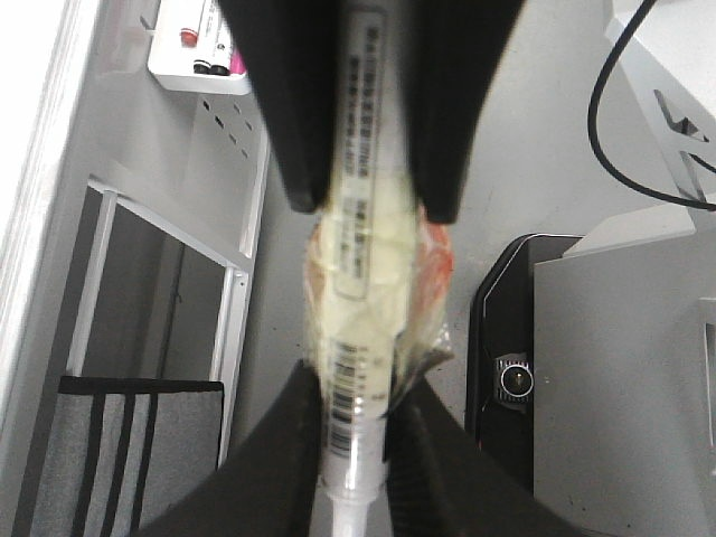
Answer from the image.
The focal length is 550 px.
<question>For the marker at <190, 28>, what's the left/right correction for the gripper? Roughly is fine.</question>
<answer>137 mm to the left, more or less.</answer>
<question>please estimate depth for the marker at <190, 28>
Roughly is fine.</question>
<answer>Approximately 475 mm.</answer>
<question>Before grasping, in my camera's picture, do I need to go up or down to point straight at the marker at <190, 28>?</question>
<answer>Shift up.</answer>
